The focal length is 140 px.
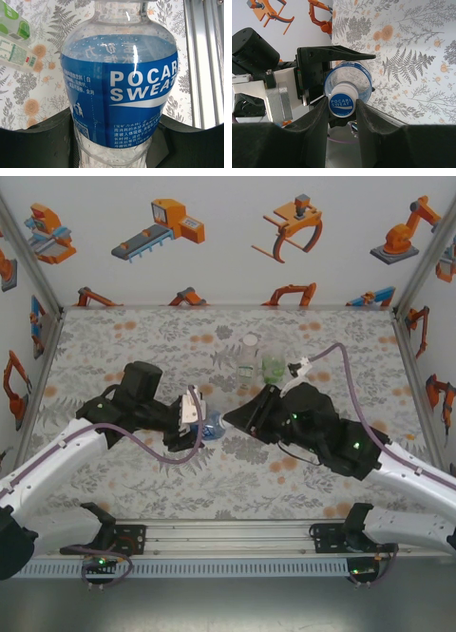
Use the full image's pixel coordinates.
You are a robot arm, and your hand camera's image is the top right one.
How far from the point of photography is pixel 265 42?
0.715ft

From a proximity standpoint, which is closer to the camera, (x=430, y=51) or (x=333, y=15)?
(x=430, y=51)

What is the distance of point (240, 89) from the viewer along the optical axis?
0.469 feet

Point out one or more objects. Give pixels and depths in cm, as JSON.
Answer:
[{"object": "cap", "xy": [341, 104], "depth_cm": 13.8}]

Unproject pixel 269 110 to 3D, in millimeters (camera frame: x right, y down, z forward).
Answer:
(-83, 29, 151)

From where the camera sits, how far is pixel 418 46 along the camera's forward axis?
34.4 cm

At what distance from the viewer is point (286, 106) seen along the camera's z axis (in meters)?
0.157

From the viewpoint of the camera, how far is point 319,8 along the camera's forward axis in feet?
2.384

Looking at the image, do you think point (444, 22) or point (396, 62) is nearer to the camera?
point (444, 22)

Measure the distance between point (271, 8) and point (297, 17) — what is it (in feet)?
0.383

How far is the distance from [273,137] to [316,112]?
0.060 meters

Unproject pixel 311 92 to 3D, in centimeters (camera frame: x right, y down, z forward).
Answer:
(-5.3, 1.5, 22.0)

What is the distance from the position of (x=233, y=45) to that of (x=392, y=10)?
0.396 m

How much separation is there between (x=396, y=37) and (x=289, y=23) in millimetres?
520

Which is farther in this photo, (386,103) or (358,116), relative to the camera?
(386,103)

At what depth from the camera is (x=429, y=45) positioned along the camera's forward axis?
1.059 feet

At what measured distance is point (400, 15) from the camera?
1.241 feet

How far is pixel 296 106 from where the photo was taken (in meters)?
0.206
